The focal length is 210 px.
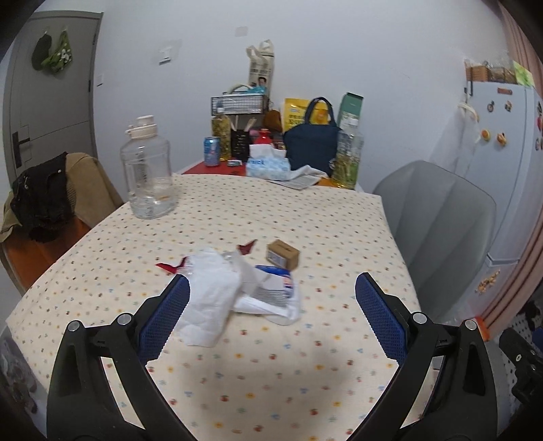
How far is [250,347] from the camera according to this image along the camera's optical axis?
0.669 ft

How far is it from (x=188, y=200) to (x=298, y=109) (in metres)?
0.60

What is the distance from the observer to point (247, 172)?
643mm

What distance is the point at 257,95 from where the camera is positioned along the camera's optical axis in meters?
0.82

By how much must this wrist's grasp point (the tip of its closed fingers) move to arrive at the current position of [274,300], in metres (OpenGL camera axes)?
(0.004, -0.058, -0.091)

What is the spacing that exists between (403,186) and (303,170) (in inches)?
14.32

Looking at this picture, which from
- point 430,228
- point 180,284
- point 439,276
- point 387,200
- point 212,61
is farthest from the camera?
point 212,61

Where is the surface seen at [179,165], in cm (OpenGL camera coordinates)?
(-56.5, 31.8, -117.6)

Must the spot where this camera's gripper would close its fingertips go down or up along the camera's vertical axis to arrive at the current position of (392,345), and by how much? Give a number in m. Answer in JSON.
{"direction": "down", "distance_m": 0.017}

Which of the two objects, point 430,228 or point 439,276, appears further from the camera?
point 430,228

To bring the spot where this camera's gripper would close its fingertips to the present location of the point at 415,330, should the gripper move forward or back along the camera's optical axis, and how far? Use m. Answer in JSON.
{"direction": "back", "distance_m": 0.074}

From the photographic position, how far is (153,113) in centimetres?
104.0

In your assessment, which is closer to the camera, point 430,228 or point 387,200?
point 430,228

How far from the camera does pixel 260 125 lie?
931mm

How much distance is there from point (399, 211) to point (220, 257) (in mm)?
652

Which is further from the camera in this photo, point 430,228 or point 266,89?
point 266,89

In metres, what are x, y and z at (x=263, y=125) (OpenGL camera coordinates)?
(-0.036, 0.440, -0.937)

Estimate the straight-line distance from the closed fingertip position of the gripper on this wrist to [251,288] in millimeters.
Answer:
101

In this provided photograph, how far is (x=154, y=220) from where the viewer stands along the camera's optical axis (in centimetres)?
41.9

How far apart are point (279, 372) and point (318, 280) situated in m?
0.16

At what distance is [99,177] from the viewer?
0.49 m

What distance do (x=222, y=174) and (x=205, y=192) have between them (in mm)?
126

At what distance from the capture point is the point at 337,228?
1.445 ft

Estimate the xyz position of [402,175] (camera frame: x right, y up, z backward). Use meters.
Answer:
(0.469, 0.149, -0.631)

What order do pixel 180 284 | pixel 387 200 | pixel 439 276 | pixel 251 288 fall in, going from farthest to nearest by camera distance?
pixel 387 200, pixel 439 276, pixel 251 288, pixel 180 284

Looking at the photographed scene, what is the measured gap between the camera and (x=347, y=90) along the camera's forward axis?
2.783 feet

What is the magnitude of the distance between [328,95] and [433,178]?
0.64 metres
